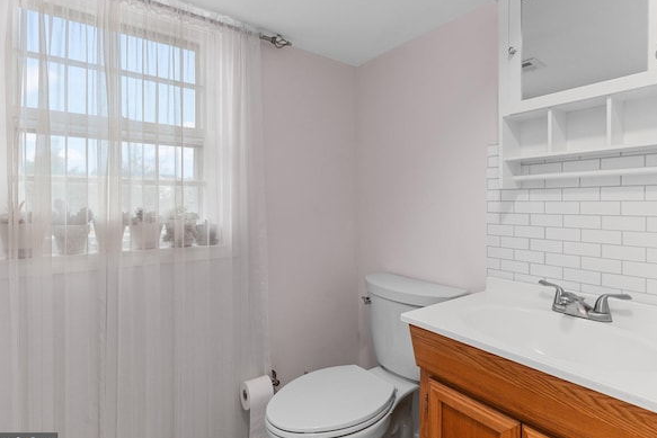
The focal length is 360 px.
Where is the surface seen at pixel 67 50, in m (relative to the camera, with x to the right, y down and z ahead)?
(-0.95, -0.61, 1.33)

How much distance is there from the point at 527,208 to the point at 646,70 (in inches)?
22.7

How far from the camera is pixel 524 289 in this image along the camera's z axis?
142 centimetres

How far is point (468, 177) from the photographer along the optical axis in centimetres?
163

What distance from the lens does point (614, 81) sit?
108 cm

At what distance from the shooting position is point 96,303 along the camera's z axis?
1.42 m

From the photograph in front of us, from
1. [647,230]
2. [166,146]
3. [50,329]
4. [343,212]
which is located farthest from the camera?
[343,212]

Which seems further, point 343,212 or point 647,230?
point 343,212

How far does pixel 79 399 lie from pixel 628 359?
1861mm

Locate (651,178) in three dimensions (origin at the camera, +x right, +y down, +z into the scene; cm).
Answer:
(102, -13, 109)

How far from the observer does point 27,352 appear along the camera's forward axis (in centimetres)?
129

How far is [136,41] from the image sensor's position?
1.47 m

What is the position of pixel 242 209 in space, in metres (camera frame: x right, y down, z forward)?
(-0.41, -0.04, 1.75)

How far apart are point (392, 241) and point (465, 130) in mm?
723

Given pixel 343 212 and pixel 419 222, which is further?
pixel 343 212

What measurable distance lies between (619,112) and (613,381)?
86 cm

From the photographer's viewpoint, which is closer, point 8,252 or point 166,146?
point 8,252

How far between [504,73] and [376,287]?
43.0 inches

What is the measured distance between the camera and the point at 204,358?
5.42 ft

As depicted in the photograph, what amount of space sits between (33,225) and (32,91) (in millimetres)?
466

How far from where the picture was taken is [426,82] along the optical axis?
1810mm

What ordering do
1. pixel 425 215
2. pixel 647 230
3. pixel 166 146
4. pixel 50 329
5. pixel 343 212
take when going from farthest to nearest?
1. pixel 343 212
2. pixel 425 215
3. pixel 166 146
4. pixel 50 329
5. pixel 647 230

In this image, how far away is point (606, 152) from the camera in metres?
1.16
